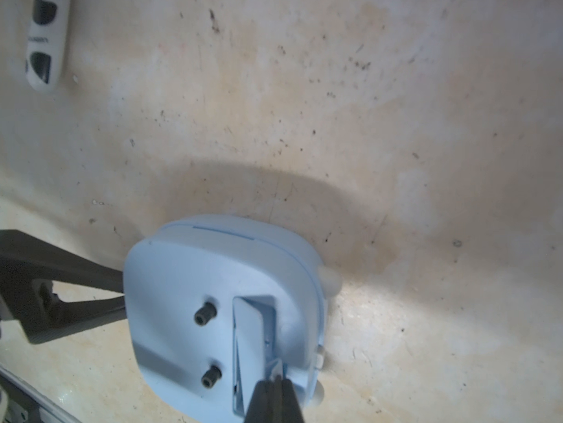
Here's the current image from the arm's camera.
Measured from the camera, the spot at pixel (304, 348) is 9.2 centimetres away.
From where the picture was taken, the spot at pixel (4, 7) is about 15.0 centimetres away.
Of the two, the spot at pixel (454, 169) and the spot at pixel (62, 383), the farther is the spot at pixel (62, 383).
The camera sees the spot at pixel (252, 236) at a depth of 10.3 centimetres.
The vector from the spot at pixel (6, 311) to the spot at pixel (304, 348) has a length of 14.8 centimetres.
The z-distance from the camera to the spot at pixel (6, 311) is 12.3 centimetres.
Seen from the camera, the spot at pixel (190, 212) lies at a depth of 14.2 centimetres.
